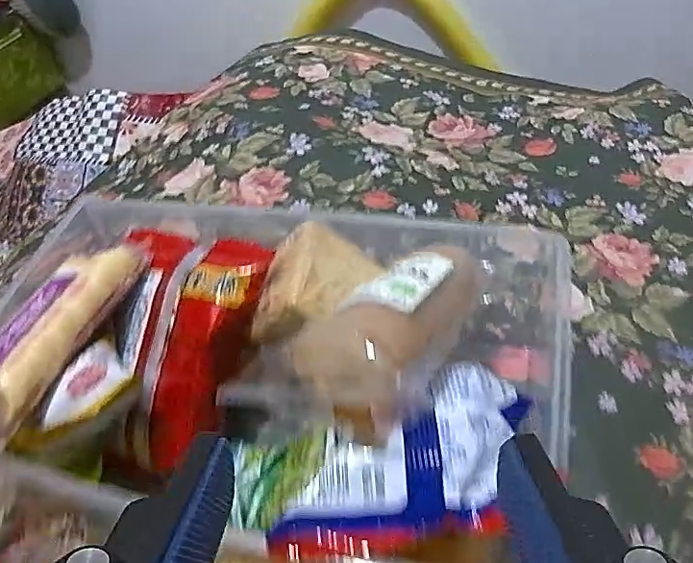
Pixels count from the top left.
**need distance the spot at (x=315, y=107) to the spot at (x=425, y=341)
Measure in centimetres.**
Around 39.9cm

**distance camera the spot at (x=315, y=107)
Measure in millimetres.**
Around 533mm

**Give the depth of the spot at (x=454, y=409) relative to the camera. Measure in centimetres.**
Around 17.9cm

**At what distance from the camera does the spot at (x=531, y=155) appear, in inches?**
Around 19.5in

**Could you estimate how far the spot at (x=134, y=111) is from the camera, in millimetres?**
Around 922mm

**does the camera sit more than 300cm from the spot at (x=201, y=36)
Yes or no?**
No

